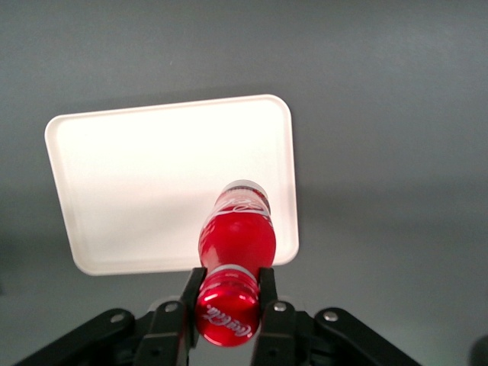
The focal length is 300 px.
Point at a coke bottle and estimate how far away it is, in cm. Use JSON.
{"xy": [238, 240], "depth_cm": 18.1}
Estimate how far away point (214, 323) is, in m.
0.126
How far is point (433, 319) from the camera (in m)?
0.509
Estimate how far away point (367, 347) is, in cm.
8.5
